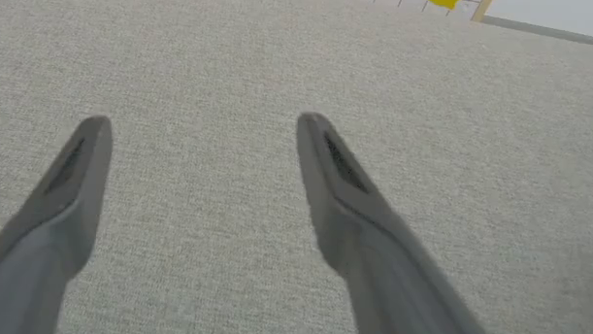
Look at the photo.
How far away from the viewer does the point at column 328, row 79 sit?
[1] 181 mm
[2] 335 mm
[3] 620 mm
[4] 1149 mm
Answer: [2]
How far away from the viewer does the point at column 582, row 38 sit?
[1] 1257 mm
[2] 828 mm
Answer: [1]
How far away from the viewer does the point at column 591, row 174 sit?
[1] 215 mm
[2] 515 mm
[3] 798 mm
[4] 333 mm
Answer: [4]
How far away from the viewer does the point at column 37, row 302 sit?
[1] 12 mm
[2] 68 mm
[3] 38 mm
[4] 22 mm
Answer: [2]
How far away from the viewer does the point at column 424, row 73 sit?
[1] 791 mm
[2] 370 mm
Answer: [2]
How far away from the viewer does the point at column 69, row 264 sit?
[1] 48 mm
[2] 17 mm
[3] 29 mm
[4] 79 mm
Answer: [4]
